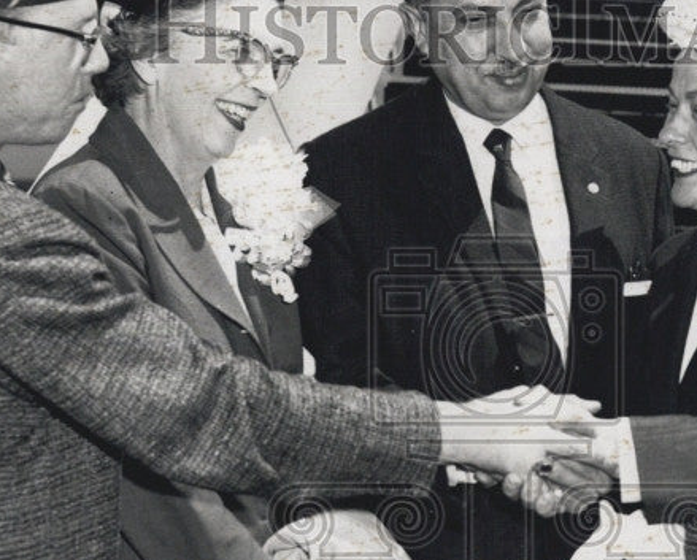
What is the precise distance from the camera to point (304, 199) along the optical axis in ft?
13.8

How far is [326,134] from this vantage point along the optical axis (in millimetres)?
4231

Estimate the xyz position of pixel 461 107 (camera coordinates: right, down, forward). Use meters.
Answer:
(0.25, -0.38, 4.26)

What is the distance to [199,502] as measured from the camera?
3.96 meters

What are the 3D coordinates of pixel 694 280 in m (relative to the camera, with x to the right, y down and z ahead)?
(0.74, 0.00, 4.10)

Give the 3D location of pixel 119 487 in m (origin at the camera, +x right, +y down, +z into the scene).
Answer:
(-0.46, 0.42, 3.92)

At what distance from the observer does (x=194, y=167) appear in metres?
4.14

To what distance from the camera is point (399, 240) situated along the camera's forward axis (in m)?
4.20

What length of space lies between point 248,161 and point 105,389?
29.7 inches

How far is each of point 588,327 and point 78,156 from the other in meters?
1.13

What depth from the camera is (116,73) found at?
415 centimetres

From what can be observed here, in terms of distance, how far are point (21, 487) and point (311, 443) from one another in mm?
557

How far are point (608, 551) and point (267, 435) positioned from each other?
33.1 inches

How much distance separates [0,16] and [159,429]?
0.91 m

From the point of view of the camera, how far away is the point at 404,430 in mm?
3841

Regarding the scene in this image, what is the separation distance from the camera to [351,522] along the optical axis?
13.5 ft

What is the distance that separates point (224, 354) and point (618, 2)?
3.77 ft

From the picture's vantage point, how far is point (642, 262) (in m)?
4.15
